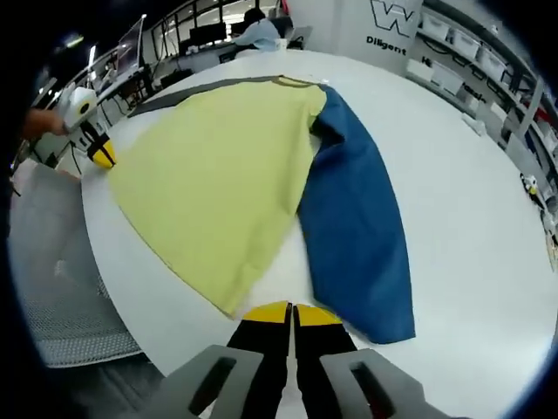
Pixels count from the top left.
> I'm trying to tell which is farther from the camera, the point at <386, 121> or the blue sleeve located at <353, 227>.
point at <386, 121>
> distance camera the point at <253, 192>
(in mm) Number only.
174
> camera to the point at <167, 272> distance pls
(in mm) Number only.
130
> What distance separates the point at <365, 302> from the camera, in mm? Number only.
122
> Tell me the distance from the camera to the point at <373, 213>. (in mm) Number only.
165
> What's the range from the camera to the point at <413, 298>, in mm? Number only.
123
> How much distance separates the camera from the point at <259, 85>, in mm? Number only.
330
> Judging from the image, how far is the point at <373, 213> from the point at <253, 192>, in mm? Number only.
118
